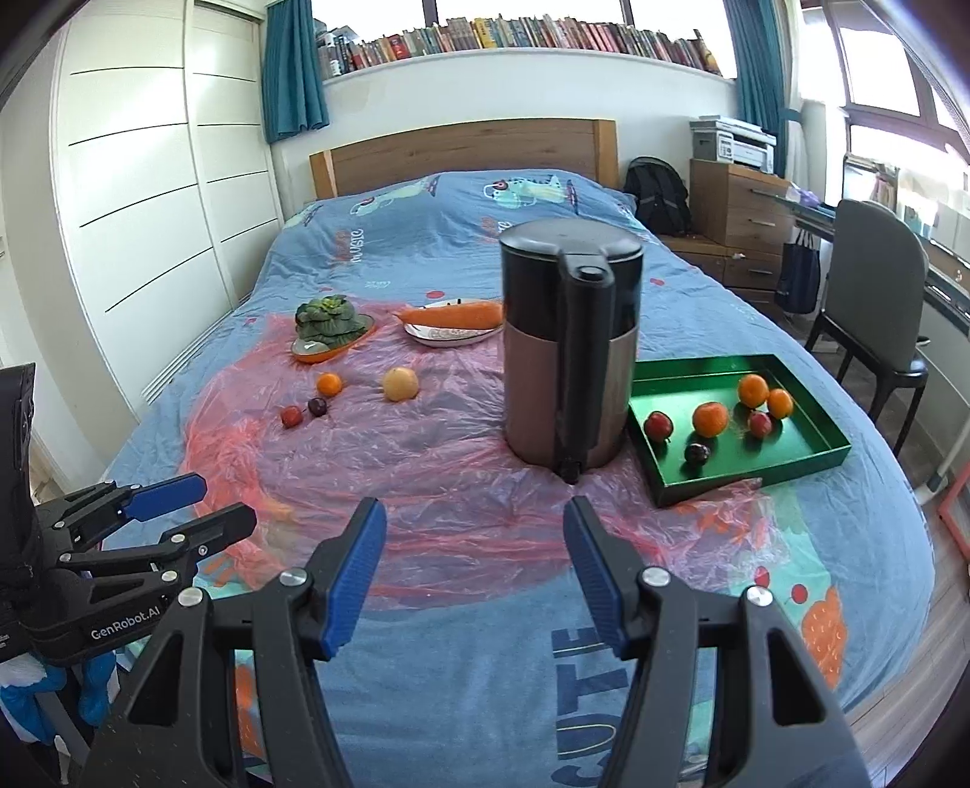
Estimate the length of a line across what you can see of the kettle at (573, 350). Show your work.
Real size ≈ 12.6 cm
Endpoints: (504, 352), (636, 349)
Apparent size = √((636 − 504)² + (352 − 349)²) = 132 px
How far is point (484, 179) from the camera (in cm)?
128.4
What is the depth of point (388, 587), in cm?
29.3
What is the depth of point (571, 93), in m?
1.311
